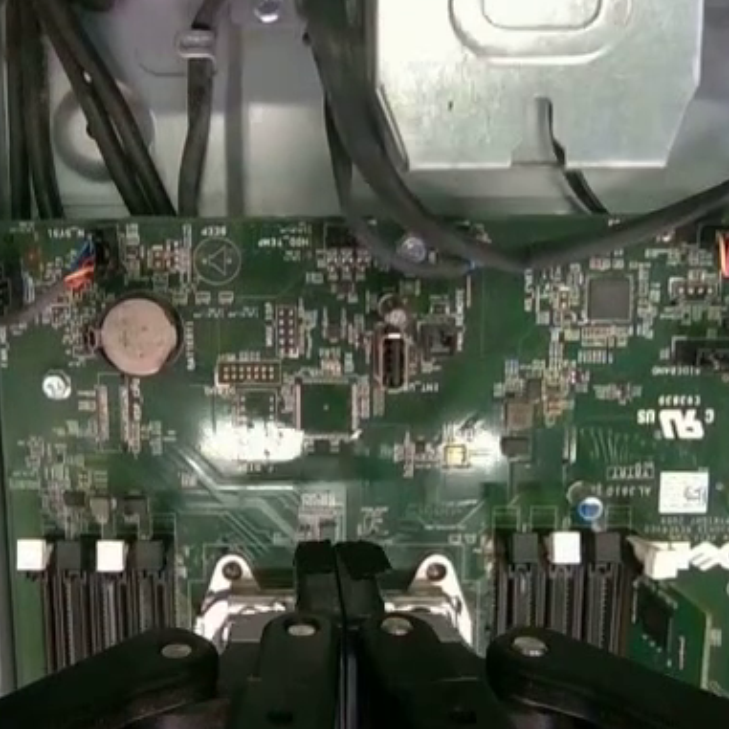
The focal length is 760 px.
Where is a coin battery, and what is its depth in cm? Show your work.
Location: (136, 330)
Endpoints: (109, 364), (169, 304)
Apparent size = √((169 - 109)² + (364 - 304)²) = 85 px
Physical size ≈ 2.2 cm
Depth = focal length · physical size / apparent size = 760 · 2.2 / 85 = 19.7 cm
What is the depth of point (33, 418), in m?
0.205
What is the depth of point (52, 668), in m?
0.208
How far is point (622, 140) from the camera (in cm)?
11.3
